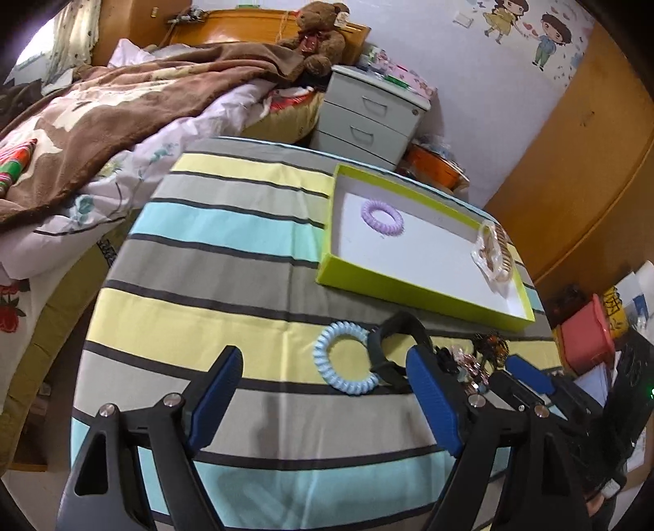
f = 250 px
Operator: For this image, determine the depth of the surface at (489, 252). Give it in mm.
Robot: 280 mm from the camera.
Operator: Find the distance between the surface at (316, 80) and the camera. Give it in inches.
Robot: It's roughly 31.8 in from the lens.
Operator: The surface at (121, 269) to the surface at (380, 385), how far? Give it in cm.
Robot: Best guess: 22.1 cm.
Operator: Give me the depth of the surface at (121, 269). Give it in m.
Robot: I'd say 0.152 m.
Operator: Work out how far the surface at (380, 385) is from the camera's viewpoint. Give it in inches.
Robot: About 6.7 in.
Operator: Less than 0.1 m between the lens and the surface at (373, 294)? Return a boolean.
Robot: False
